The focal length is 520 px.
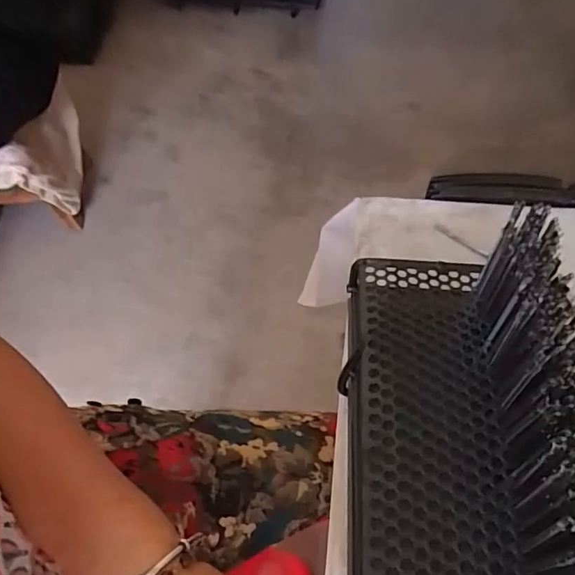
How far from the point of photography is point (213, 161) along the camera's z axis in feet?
4.885

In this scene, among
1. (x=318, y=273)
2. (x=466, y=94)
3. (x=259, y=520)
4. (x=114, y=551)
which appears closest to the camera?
(x=114, y=551)

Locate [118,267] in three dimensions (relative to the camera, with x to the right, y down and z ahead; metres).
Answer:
(-0.423, -0.034, 1.361)

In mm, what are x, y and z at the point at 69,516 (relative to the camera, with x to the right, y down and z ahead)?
(-116, 124, 264)

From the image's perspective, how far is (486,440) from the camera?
0.323 m

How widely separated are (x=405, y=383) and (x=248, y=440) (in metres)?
0.190

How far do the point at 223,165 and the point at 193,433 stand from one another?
1.118 meters

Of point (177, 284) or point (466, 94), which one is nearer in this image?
point (177, 284)

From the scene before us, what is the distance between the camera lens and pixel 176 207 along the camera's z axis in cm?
146.6

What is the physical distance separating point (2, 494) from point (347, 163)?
1.360 metres

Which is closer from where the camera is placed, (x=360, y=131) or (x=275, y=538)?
(x=275, y=538)

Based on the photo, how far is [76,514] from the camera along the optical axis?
0.261 m

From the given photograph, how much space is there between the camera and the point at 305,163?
1538 millimetres

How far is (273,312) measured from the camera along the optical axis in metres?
1.223

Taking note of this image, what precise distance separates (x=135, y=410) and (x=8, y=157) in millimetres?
893

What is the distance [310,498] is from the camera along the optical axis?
1.560ft

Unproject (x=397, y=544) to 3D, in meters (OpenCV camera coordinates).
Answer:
(0.066, 0.154, 0.282)

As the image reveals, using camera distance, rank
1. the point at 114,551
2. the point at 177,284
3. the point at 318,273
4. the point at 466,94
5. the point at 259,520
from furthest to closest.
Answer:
the point at 466,94
the point at 177,284
the point at 318,273
the point at 259,520
the point at 114,551

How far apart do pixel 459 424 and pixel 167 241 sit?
3.825 feet

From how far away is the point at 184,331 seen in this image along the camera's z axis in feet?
3.987

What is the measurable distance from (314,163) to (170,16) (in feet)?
2.206

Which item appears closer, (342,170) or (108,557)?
(108,557)

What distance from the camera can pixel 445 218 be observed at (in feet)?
1.850
